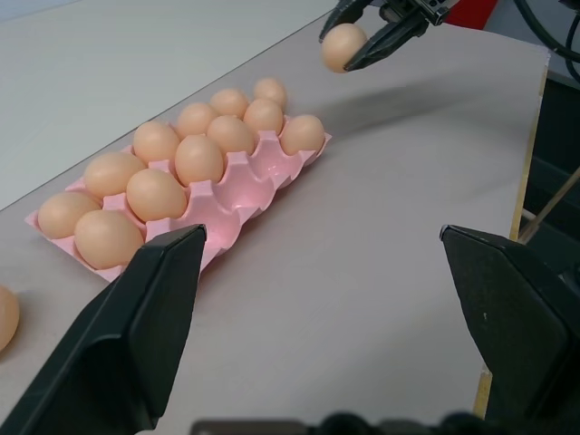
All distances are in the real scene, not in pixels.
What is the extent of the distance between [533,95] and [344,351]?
0.459m

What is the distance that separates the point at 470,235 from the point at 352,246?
0.194 m

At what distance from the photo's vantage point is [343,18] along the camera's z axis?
1.073 ft

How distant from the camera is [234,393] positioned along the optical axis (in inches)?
7.98

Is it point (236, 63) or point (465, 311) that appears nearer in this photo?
point (465, 311)

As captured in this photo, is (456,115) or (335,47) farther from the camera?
(456,115)

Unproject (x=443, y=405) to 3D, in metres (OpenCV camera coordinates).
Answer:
(0.089, 0.108, 0.204)

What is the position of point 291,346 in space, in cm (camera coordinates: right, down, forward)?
(0.1, 8.0, 22.3)

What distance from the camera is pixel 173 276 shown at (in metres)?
0.076

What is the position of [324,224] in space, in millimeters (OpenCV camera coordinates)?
(29, 4, 297)

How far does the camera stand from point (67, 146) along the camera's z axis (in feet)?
1.169

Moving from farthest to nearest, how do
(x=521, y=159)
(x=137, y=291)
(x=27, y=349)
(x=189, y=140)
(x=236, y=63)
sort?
(x=236, y=63) > (x=521, y=159) > (x=189, y=140) > (x=27, y=349) > (x=137, y=291)

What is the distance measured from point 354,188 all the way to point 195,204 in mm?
146

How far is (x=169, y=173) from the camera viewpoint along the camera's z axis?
26.8cm

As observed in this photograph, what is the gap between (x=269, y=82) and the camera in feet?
1.289

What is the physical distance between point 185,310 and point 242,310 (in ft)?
0.528

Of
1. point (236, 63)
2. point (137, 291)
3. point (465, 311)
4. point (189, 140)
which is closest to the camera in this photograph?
point (137, 291)

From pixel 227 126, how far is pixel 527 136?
0.343m

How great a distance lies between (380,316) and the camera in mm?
241

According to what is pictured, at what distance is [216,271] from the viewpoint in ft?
0.859

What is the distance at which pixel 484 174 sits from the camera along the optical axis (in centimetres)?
35.4

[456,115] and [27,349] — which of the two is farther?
[456,115]

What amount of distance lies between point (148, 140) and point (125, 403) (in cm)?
26.5
